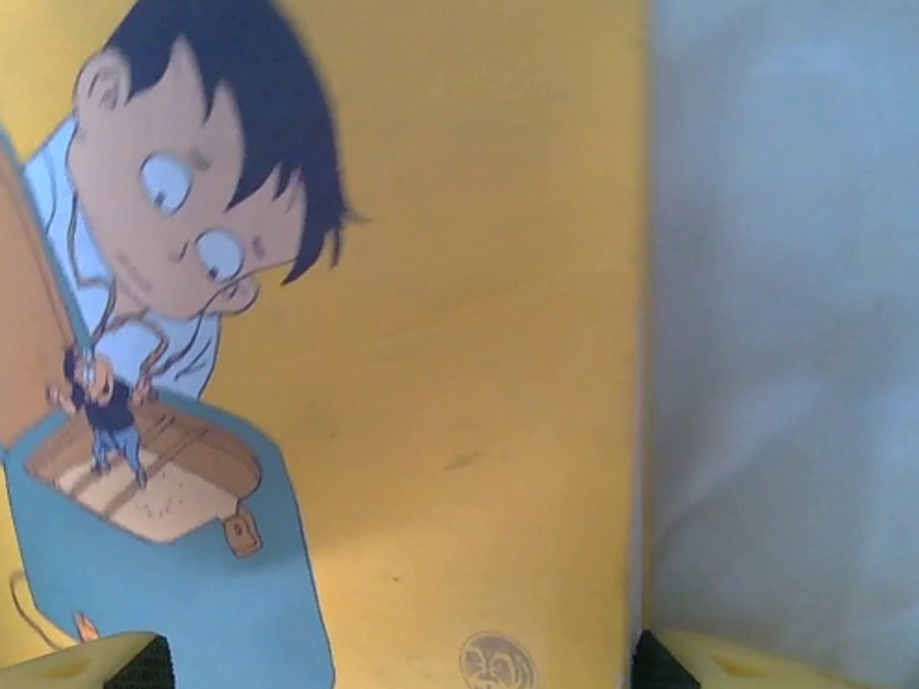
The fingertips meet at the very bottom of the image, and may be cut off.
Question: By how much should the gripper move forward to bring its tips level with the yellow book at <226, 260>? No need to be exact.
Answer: 28 mm

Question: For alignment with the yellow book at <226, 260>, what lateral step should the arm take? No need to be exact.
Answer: left 24 mm

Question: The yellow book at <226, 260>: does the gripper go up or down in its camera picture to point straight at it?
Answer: up

